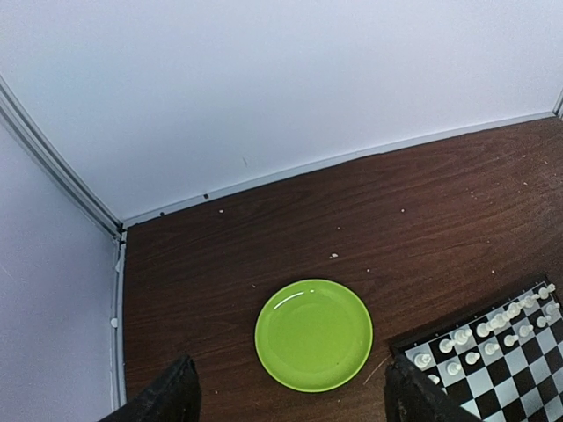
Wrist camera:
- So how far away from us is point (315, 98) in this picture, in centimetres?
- about 45.3 centimetres
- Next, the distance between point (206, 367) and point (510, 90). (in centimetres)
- about 79.6 centimetres
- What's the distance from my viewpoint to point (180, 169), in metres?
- about 0.505 metres
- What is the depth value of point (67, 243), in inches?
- about 16.2 inches
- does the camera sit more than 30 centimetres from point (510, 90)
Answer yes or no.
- yes
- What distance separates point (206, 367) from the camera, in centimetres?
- about 36.6 centimetres
